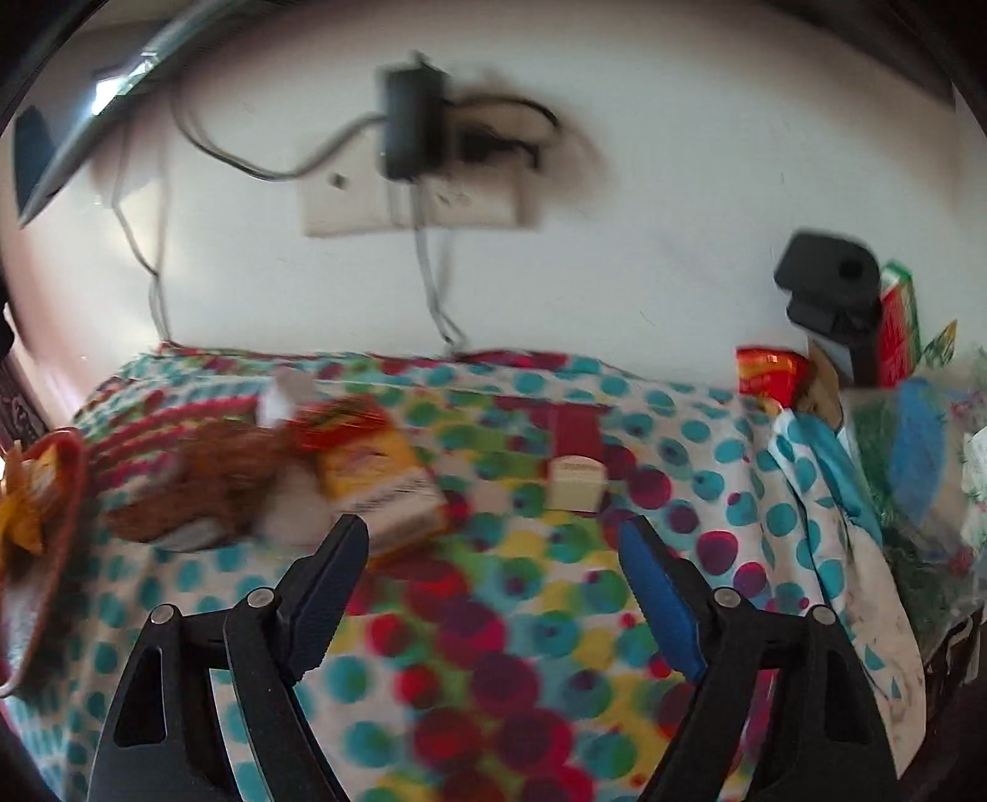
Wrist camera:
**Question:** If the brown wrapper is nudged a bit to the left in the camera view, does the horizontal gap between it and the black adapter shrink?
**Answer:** no

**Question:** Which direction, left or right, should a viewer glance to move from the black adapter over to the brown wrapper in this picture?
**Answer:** left

